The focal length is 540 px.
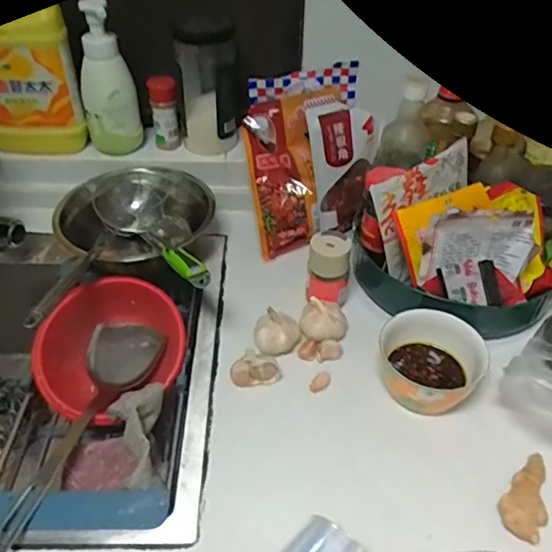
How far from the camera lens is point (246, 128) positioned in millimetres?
712

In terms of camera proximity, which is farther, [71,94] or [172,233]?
[172,233]

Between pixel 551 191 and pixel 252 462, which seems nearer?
pixel 252 462

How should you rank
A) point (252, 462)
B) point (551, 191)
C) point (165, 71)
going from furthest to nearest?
point (165, 71) → point (551, 191) → point (252, 462)

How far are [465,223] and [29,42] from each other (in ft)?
1.837

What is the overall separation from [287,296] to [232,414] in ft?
0.693

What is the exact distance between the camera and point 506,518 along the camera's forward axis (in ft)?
1.585

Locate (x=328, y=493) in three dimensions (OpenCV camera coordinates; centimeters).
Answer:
(5.1, 21.0, 52.5)

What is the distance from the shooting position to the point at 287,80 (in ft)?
2.314

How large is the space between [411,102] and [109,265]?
0.440 m

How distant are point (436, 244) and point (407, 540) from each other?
0.960ft

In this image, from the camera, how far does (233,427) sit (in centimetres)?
57.2

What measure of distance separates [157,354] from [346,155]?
35.8 cm

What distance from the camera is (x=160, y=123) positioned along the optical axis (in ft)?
2.615

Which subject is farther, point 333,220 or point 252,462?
point 333,220

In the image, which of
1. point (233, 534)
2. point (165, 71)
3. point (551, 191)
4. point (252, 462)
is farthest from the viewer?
point (165, 71)

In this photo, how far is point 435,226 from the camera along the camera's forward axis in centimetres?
57.4

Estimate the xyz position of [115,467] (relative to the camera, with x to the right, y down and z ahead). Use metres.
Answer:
(-0.170, 0.202, 0.573)

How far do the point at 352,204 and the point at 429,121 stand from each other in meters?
0.151

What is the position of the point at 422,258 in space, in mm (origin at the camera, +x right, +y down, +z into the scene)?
(161, -20, 596)

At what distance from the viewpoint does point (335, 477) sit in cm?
53.8

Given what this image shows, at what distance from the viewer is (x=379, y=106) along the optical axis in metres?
0.746

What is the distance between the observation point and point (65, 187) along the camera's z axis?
2.658 feet
